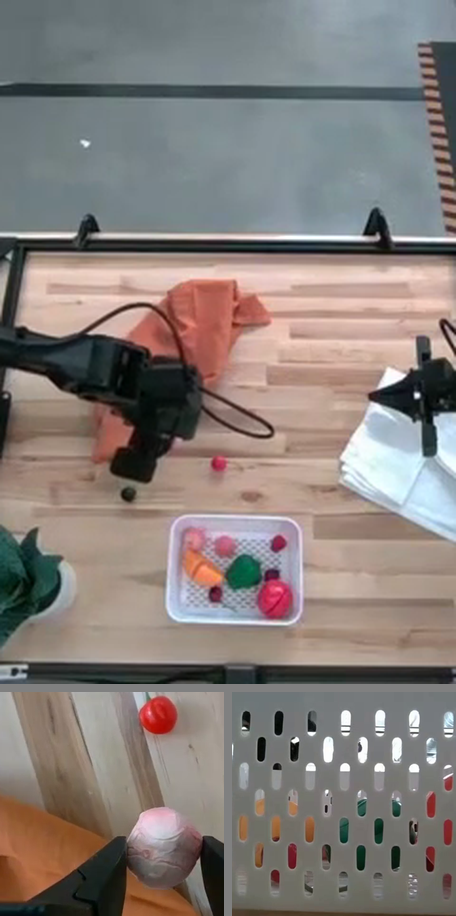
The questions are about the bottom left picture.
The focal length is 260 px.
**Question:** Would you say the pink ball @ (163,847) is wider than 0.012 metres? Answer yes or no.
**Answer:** yes

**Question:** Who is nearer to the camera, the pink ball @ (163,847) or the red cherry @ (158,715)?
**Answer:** the pink ball

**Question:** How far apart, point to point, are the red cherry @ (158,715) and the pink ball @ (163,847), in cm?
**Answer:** 11.1 centimetres

